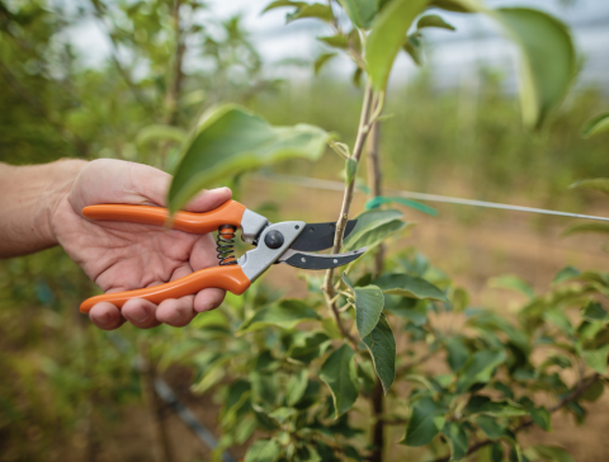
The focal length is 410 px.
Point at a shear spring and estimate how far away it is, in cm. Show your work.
Position in the image: (226, 245)
Edges: (226, 225), (226, 264)
Size in pixels = 264 − 225 = 39 px
Physical size ≈ 3.0 cm
Distance from the camera = focal length × physical size / size in pixels = 410 × 3.0 / 39 = 31.5 cm
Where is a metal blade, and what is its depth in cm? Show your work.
Position in the image: (319, 259)
Edges: (278, 260), (363, 253)
Size in pixels = √((363 − 278)² + (260 − 253)²) = 85 px
Physical size ≈ 5.8 cm
Distance from the camera = focal length × physical size / size in pixels = 410 × 5.8 / 85 = 28.0 cm
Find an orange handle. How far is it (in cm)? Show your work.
Position in the image: (179, 287)
Edges: (80, 305), (245, 276)
Size in pixels = √((245 − 80)² + (305 − 276)²) = 168 px
Physical size ≈ 11.8 cm
Distance from the camera = focal length × physical size / size in pixels = 410 × 11.8 / 168 = 28.8 cm
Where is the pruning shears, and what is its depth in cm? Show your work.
Position in the image: (230, 267)
Edges: (85, 216), (364, 249)
Size in pixels = √((364 − 85)² + (249 − 216)²) = 281 px
Physical size ≈ 20.1 cm
Distance from the camera = focal length × physical size / size in pixels = 410 × 20.1 / 281 = 29.3 cm
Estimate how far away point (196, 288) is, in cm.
29.2
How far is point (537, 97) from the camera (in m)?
0.126
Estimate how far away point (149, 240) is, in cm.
34.8
